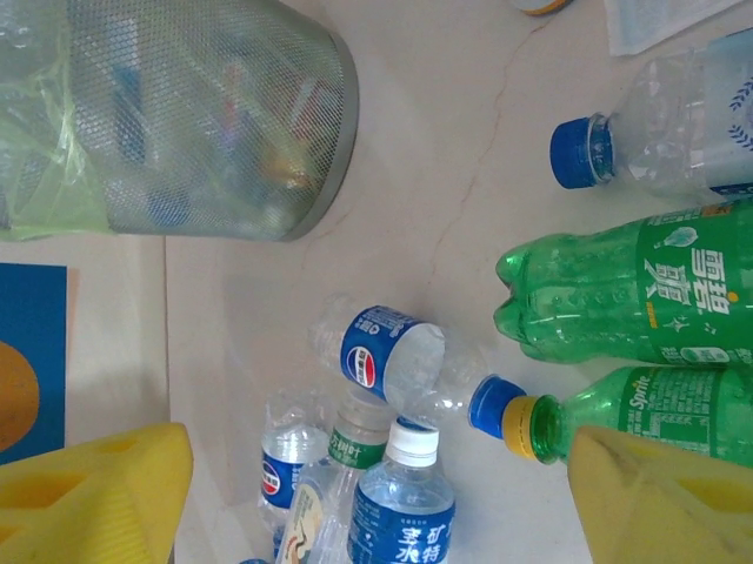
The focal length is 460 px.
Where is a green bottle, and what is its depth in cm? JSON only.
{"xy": [654, 288], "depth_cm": 16.5}
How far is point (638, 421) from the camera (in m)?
0.169
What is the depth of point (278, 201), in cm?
38.1
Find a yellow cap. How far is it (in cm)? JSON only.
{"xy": [515, 417], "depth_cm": 22.3}
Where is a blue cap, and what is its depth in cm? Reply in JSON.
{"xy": [495, 393], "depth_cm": 24.2}
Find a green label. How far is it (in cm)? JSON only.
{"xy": [667, 405], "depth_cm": 16.6}
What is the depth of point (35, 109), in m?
0.236
